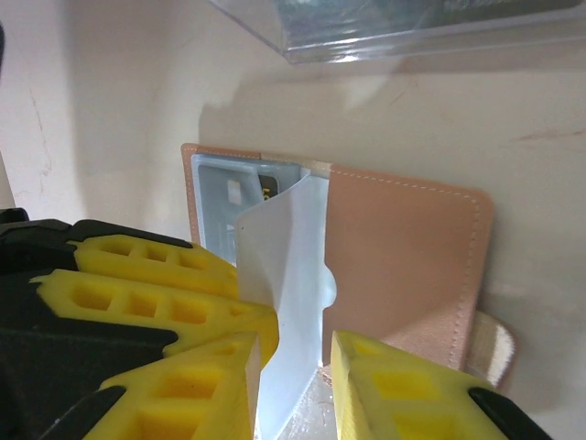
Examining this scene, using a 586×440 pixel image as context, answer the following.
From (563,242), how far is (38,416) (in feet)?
0.453

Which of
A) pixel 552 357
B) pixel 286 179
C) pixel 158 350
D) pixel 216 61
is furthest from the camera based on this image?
pixel 216 61

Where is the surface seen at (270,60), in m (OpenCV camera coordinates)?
(-0.009, -0.068, 0.152)

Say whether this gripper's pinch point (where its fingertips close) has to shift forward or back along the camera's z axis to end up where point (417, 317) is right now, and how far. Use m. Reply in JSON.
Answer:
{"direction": "forward", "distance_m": 0.034}

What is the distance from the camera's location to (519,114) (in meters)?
0.100

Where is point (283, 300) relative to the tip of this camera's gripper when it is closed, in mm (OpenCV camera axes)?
(-4, -6, 32)

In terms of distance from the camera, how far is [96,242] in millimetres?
115

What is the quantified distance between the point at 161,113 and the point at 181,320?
0.157 m

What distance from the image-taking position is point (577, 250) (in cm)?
9.9

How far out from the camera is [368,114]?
129 millimetres

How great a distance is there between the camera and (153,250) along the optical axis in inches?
4.83

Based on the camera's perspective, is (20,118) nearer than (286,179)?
No

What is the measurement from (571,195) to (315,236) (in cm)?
8.4

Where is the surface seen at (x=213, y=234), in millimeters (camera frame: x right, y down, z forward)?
(-41, 7, 189)

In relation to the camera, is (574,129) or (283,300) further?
(283,300)

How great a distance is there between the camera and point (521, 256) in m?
0.109

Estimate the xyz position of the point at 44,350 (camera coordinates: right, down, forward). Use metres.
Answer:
(-0.051, 0.027, 0.073)

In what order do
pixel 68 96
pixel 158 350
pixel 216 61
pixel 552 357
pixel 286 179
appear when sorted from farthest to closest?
pixel 68 96, pixel 216 61, pixel 286 179, pixel 552 357, pixel 158 350

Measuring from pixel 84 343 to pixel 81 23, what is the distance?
26.6 cm

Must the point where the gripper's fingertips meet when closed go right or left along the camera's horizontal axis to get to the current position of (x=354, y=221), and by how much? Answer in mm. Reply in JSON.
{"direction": "right", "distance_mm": 23}

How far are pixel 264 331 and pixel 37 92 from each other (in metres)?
0.378

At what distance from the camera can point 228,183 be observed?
171 millimetres

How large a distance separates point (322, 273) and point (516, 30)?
104mm

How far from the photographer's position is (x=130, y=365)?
7.8 centimetres

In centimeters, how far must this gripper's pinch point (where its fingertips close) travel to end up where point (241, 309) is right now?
2.0

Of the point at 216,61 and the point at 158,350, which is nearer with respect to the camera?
the point at 158,350

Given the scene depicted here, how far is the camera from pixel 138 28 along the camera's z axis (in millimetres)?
209
